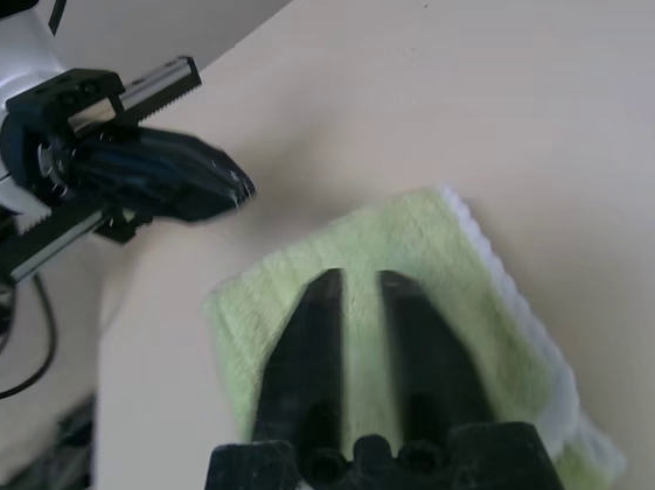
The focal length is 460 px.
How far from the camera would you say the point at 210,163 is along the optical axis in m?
0.19

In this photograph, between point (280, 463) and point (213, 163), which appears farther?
point (213, 163)

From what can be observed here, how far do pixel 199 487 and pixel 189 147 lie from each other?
15.6 centimetres

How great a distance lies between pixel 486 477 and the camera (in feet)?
0.20

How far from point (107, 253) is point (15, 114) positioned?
208 millimetres

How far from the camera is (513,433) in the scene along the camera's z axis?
66 millimetres

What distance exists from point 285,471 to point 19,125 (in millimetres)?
188

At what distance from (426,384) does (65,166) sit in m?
0.17

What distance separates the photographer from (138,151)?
182 millimetres

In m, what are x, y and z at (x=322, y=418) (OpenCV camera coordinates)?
(-0.001, 0.029, 0.077)

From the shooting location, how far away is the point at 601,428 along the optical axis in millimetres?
168

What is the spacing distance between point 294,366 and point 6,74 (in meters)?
0.20

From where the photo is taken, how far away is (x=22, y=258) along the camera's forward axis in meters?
0.17

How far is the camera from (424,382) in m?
0.08

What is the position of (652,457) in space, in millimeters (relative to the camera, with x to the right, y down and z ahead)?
(110, 72, 159)

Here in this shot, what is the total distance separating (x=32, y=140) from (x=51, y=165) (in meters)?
0.01

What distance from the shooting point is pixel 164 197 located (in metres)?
0.19

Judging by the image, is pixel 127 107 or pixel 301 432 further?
pixel 127 107

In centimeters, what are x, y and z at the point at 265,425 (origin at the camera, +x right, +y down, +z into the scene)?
(-1.1, 3.1, 7.9)

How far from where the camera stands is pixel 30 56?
204 millimetres

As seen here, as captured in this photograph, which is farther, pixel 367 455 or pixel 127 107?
pixel 127 107
